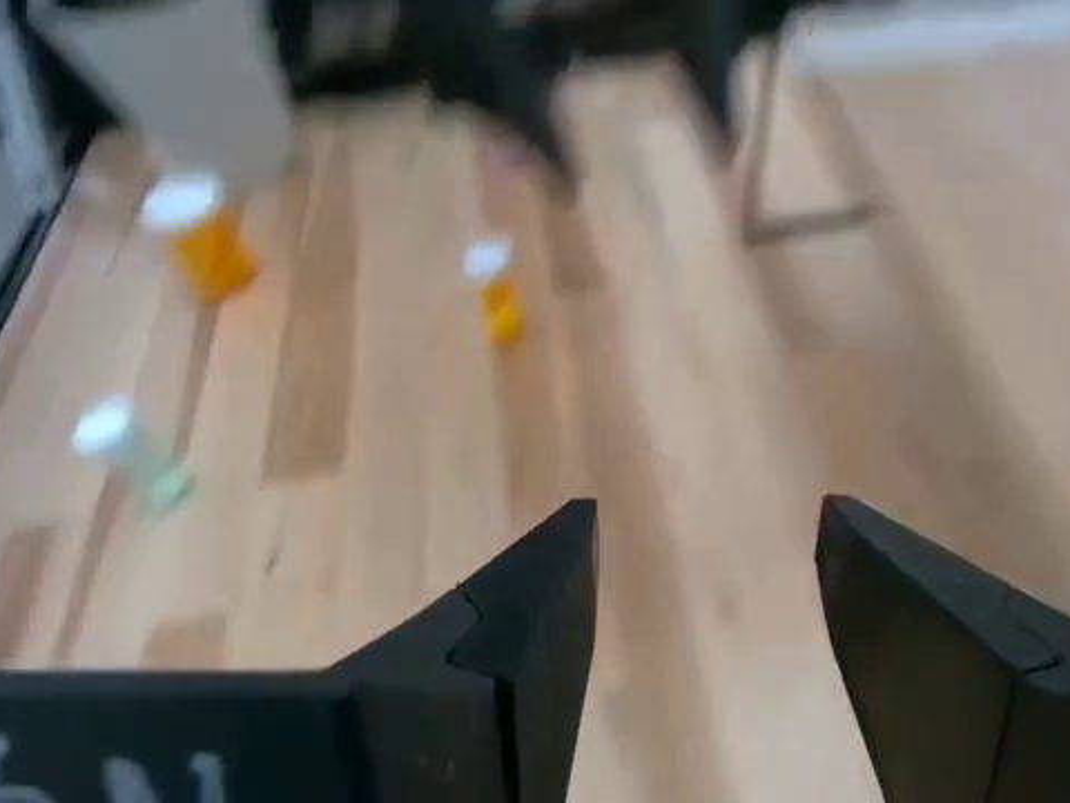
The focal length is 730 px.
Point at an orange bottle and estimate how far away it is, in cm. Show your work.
Pixel: (183, 215)
Opposite edges: (174, 254), (230, 211)
Apparent span = √((230 − 174)² + (254 − 211)²) = 71 px
Actual span ≈ 4.4 cm
Distance from the camera = focal length × actual span / apparent span = 730 × 4.4 / 71 = 45.2 cm
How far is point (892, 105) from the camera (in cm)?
34.2
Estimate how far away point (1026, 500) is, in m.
0.377
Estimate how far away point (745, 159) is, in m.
0.565
